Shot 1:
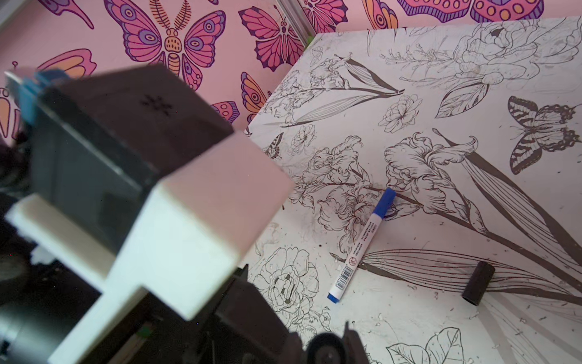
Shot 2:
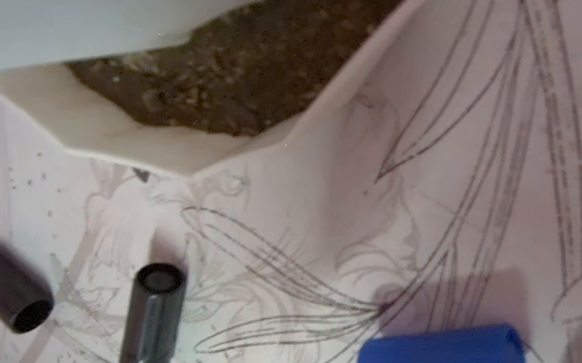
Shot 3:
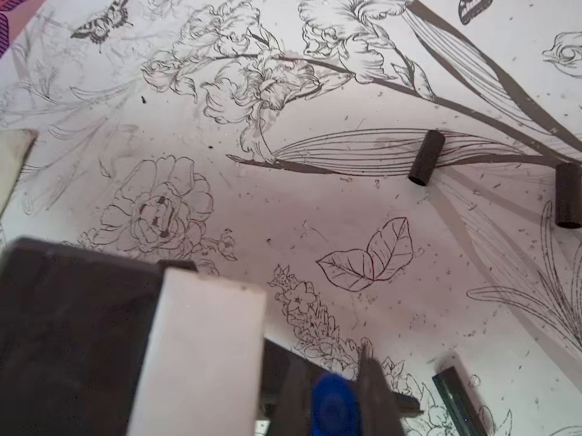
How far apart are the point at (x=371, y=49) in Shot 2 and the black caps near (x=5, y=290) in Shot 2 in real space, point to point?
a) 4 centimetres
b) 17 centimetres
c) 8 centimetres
b)
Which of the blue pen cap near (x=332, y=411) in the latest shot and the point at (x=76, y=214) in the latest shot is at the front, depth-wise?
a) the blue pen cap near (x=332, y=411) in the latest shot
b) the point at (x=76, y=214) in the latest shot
a)
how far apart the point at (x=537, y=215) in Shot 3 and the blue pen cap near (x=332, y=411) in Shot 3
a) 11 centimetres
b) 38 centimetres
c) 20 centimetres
c)
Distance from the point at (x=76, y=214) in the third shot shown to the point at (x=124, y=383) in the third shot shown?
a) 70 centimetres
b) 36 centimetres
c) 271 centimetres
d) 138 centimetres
b)
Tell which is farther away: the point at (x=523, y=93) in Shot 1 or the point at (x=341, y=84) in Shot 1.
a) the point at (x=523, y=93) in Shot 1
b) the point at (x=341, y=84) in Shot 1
b)
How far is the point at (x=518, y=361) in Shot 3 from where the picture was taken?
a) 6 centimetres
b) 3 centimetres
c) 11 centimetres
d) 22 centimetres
d)
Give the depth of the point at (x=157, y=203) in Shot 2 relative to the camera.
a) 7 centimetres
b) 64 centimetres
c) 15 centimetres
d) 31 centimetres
c)
